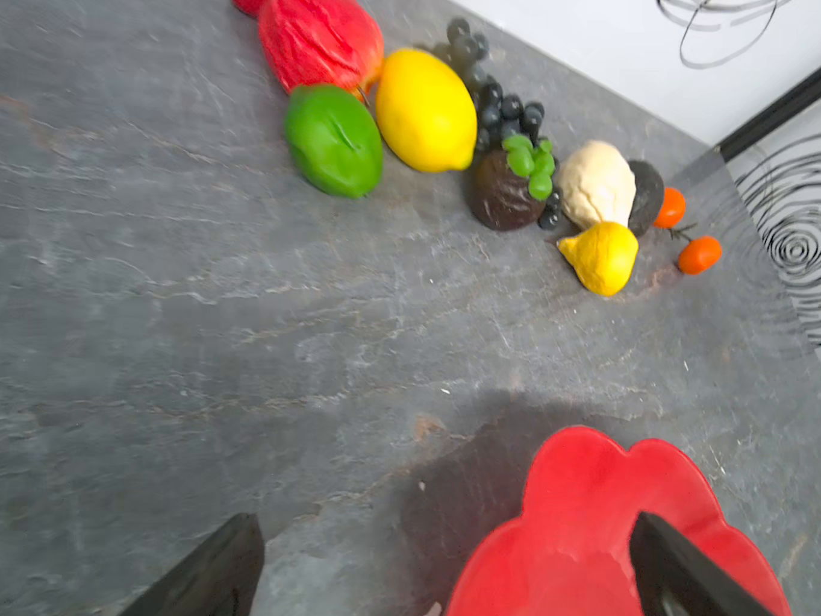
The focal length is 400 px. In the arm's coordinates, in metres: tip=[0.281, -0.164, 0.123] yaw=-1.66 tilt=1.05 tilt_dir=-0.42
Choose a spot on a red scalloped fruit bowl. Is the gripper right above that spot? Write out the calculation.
Red scalloped fruit bowl: at (546, 589)
Going straight down, the gripper lands at: (313, 536)
Gap right in the image: about 0.134 m
Gap up in the image: about -0.026 m
Image right, in the arm's axes = (cos(yaw), sin(yaw)) = (cos(-1.66), sin(-1.66)) = (-0.089, -0.996)
Image up, in the arm's axes = (-sin(yaw), cos(yaw)) = (0.996, -0.089)
Move = gap right * image right + gap up * image up = 0.134 * (-0.089, -0.996) + (-0.026) * (0.996, -0.089) = (-0.038, -0.131) m
New position = tip + move = (0.281, -0.164) + (-0.038, -0.131) = (0.243, -0.295) m
Length of the move = sqrt((-0.038)^2 + (-0.131)^2) = 0.136 m
Lined up (within 0.02 m)? 0.136 >= 0.02, so no
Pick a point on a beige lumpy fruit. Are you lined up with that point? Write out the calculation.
Beige lumpy fruit: at (594, 179)
Going straight down, the gripper lands at: (313, 536)
Gap right in the image: about 0.191 m
Gap up in the image: about 0.254 m
Image right, in the arm's axes = (cos(yaw), sin(yaw)) = (cos(-1.66), sin(-1.66)) = (-0.089, -0.996)
Image up, in the arm's axes = (-sin(yaw), cos(yaw)) = (0.996, -0.089)
Move = gap right * image right + gap up * image up = 0.191 * (-0.089, -0.996) + 0.254 * (0.996, -0.089) = (0.236, -0.213) m
New position = tip + move = (0.281, -0.164) + (0.236, -0.213) = (0.517, -0.377) m
Length of the move = sqrt(0.236^2 + (-0.213)^2) = 0.318 m
Lined up (within 0.02 m)? 0.318 >= 0.02, so no
